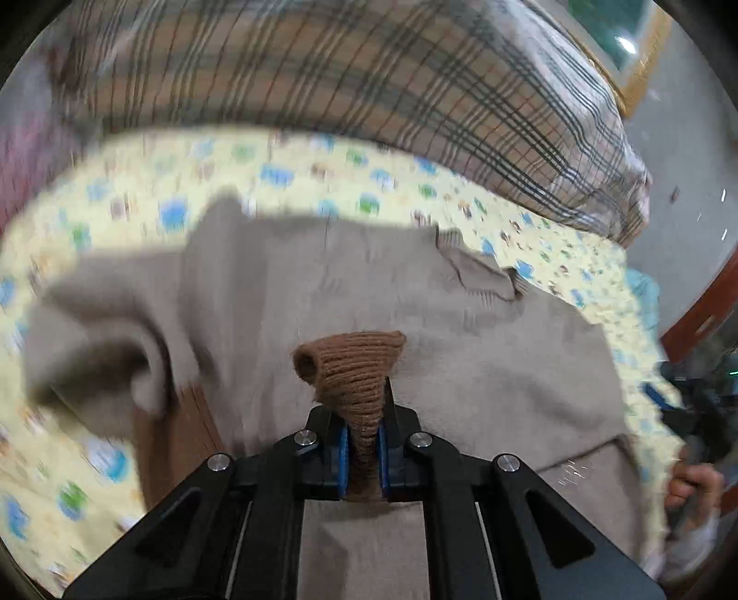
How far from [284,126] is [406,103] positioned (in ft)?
0.519

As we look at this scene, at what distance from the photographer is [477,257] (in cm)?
28.1

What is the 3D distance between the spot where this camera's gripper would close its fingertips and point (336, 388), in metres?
0.047

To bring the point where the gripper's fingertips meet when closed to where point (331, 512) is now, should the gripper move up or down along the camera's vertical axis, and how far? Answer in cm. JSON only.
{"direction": "down", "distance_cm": 8.4}

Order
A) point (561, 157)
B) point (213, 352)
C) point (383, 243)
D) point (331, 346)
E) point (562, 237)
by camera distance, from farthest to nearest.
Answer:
point (562, 237)
point (561, 157)
point (383, 243)
point (213, 352)
point (331, 346)

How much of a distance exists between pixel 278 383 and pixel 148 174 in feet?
0.874

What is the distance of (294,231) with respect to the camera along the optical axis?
0.228m

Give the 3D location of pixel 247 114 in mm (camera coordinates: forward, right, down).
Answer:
(280, -146, -247)

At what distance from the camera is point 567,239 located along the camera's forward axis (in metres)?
0.425

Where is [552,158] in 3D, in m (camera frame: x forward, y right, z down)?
(0.327, 0.297, -0.237)

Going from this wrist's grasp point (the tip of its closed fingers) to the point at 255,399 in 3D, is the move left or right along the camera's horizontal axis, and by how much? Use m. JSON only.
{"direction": "left", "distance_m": 0.061}

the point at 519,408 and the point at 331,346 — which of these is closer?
the point at 331,346

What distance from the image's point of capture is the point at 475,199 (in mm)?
350

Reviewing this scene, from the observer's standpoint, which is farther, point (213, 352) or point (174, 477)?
point (213, 352)

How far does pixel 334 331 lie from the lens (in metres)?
0.198

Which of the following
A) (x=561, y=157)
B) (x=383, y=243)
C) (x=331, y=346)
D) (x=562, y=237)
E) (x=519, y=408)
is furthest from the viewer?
(x=562, y=237)

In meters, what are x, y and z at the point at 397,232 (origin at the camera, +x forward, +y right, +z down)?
(0.268, 0.033, -0.074)

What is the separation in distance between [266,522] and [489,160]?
451mm

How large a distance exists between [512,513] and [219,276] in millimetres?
183

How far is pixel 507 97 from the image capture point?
262mm

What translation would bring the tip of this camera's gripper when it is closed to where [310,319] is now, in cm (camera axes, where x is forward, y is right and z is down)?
(6.6, -3.6, -2.8)

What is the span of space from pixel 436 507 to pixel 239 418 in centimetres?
12.4

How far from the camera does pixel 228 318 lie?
0.158 metres

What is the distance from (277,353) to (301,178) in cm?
19.2

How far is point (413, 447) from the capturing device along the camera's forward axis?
0.231 ft

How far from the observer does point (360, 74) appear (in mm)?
251

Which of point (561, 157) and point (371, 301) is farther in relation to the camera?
point (561, 157)
